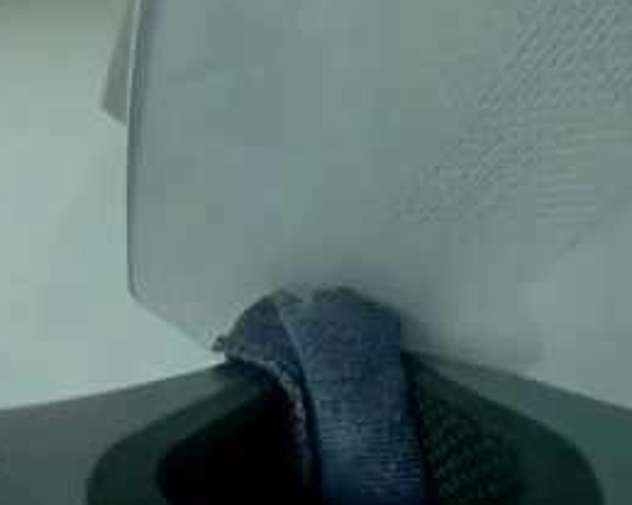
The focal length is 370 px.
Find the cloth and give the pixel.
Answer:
(342, 401)

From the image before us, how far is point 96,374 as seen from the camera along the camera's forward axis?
1.917ft

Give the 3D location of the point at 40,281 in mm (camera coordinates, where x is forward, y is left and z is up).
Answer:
(612, 501, -70)

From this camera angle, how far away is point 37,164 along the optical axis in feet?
2.318

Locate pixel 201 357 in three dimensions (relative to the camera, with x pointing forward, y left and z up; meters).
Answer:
(0.662, 0.205, -0.190)

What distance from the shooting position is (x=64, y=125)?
30.58 inches

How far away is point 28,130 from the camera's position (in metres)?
0.730

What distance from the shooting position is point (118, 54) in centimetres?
62.2

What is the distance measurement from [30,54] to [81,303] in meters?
0.765

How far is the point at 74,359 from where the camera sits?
1.907ft

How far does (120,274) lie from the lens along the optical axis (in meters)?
0.681

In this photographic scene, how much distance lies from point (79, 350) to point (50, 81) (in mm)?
712

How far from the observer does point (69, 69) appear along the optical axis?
0.860 meters
